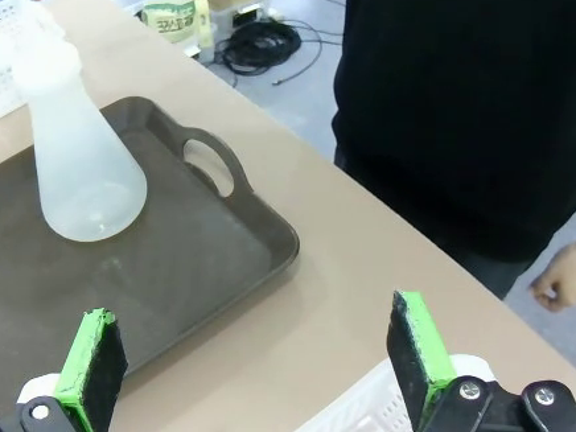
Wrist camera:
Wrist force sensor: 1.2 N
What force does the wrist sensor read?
The wrist force sensor reads 1.2 N.

I need to know if the spot at [456, 53] is closer than 0.2 meters to the camera.
No.

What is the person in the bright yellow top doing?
The person's top is black, not yellow, and they are just standing beside the table.

Does the camera see the spot at [256, 304] from a shorter distance than the spot at [208, 32]?
Yes.

Given 0.26 meters, is the tray flask at [81, 157] nearer the camera than that?
No.

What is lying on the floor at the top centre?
It is a coil of black cable.

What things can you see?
Flask, tray, table, cables, person, gripper fingers, white plastic item

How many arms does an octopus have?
An octopus has eight arms.

